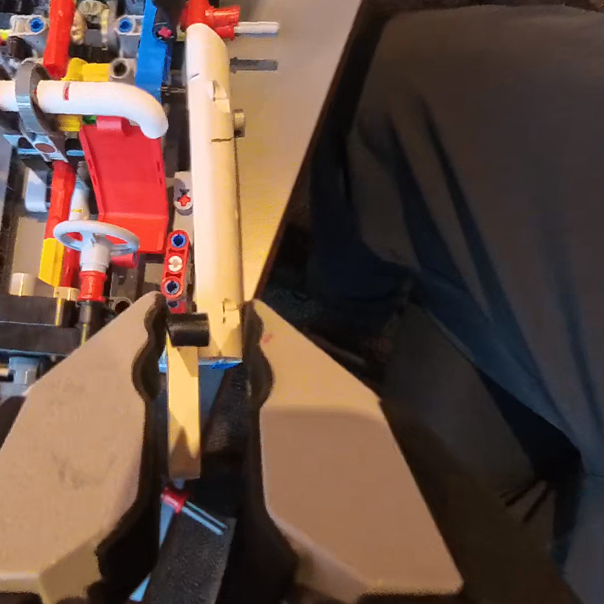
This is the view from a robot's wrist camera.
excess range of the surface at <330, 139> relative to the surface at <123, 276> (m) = 0.225
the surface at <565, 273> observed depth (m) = 0.323
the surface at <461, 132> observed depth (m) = 0.339
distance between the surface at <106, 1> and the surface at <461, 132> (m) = 0.236
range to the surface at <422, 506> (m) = 0.076
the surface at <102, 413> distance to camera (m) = 0.083
